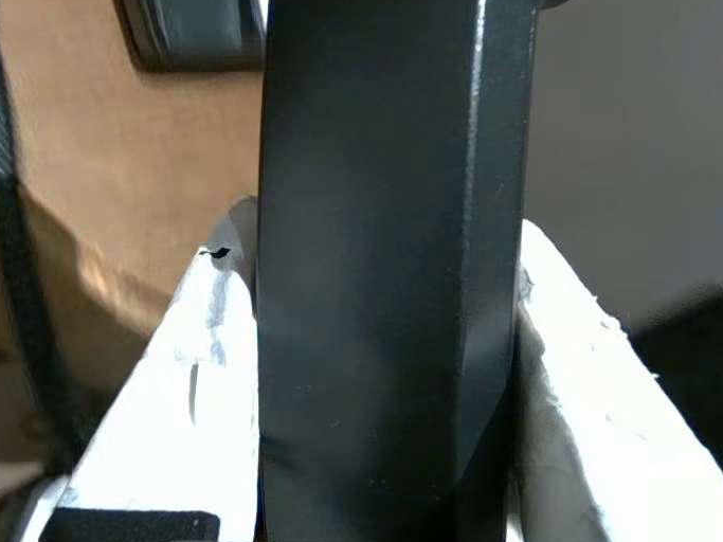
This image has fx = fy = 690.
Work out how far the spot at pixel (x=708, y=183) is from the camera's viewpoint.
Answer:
It's roughly 89 centimeters from the lens.
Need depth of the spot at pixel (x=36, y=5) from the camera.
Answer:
Roughly 31 centimeters from the viewpoint.
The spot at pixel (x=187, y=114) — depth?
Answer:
36 centimeters, roughly.
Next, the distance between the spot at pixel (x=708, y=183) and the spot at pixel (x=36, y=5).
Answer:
I'd say 83 centimeters.
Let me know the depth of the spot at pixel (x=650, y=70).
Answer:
It's roughly 89 centimeters from the lens.
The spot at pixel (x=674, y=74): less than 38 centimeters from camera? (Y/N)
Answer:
N
